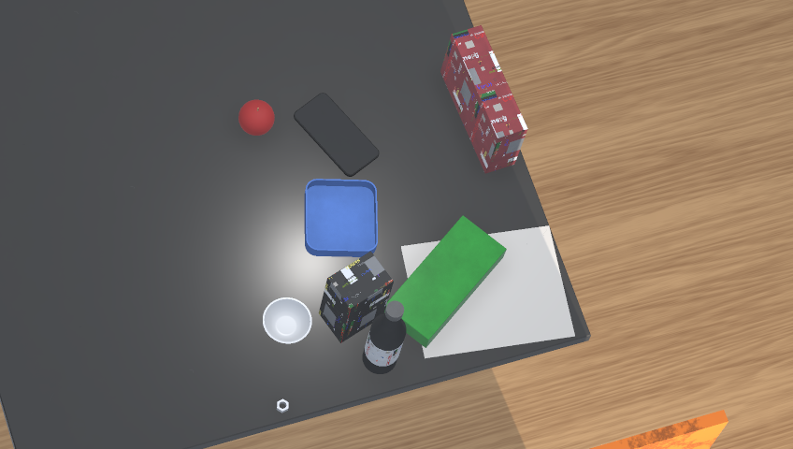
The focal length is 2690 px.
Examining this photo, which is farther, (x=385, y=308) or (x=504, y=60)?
(x=504, y=60)

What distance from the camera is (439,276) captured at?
465.8 cm

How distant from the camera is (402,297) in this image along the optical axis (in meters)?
4.634

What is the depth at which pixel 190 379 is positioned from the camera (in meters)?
4.575

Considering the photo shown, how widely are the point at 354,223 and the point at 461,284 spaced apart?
0.224m

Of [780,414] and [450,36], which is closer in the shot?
[450,36]

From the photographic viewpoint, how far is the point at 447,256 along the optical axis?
184.04 inches

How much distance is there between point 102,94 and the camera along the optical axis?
476.5cm

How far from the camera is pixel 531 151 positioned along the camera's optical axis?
5541mm

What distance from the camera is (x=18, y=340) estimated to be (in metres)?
4.566

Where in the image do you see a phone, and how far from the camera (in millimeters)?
(336, 135), 4779 millimeters

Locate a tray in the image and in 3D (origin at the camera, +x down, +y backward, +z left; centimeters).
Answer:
(340, 217), at (-1.2, -472.3, 9.8)

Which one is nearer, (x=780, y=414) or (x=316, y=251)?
(x=316, y=251)

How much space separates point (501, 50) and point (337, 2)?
803 mm

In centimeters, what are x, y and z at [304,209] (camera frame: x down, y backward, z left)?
(-2.7, -472.3, 16.2)

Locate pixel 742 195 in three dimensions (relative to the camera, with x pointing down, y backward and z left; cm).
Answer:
(-6.1, -555.8, -71.6)

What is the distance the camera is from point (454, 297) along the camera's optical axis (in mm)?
4645

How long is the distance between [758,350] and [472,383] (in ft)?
1.943

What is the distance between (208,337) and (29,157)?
454mm
